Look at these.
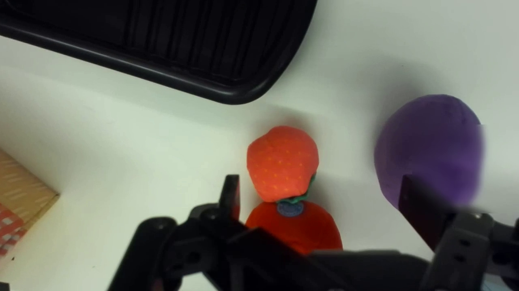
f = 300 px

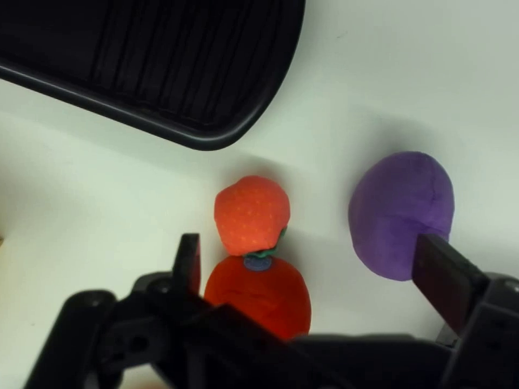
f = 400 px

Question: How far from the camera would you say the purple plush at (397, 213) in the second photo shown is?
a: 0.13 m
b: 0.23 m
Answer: b

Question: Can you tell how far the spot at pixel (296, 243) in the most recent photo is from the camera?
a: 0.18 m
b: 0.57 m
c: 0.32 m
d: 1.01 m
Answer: c

